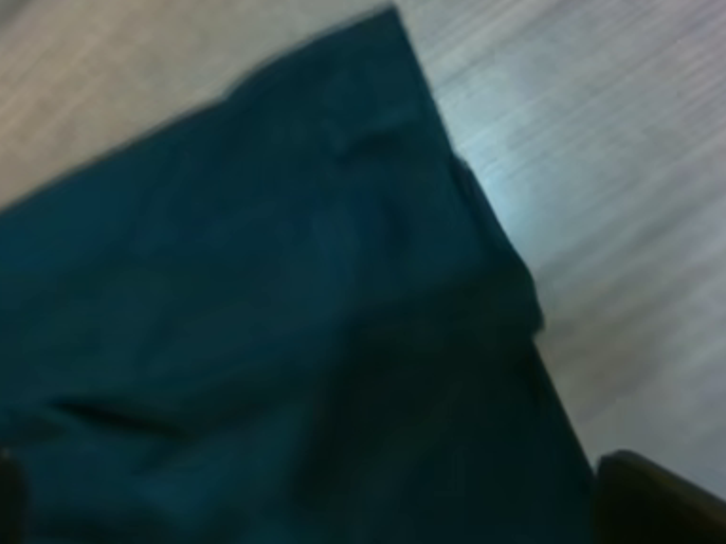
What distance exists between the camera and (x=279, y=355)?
275 mm

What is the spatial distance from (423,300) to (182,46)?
16.7cm

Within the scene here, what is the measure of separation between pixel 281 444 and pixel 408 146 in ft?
0.465

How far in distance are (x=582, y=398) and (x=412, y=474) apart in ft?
0.247

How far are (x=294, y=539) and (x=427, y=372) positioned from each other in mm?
96

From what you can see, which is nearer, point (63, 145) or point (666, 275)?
point (666, 275)

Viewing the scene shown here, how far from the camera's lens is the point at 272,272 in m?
0.275

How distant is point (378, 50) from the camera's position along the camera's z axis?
268 mm

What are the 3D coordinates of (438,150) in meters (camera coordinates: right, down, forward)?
(0.031, -0.051, 0.261)

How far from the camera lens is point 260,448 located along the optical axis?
0.275 m

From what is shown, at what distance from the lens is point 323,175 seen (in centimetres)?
27.0

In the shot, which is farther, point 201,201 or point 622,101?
point 201,201

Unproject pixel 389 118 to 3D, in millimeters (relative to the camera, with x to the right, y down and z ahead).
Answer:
(11, -66, 266)

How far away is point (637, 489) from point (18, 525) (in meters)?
0.091

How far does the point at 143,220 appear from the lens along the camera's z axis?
0.288m

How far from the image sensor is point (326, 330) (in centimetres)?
27.0

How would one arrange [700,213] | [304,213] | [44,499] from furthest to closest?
[44,499] > [304,213] > [700,213]

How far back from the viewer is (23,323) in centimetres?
30.2

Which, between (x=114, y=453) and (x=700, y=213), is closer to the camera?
(x=700, y=213)

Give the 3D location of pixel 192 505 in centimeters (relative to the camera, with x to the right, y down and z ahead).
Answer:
(-8.0, 10.8, 28.1)

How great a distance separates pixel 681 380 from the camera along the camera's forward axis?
0.243 m

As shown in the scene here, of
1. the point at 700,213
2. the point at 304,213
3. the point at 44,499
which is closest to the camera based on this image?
the point at 700,213

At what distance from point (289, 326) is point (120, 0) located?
18.6 centimetres
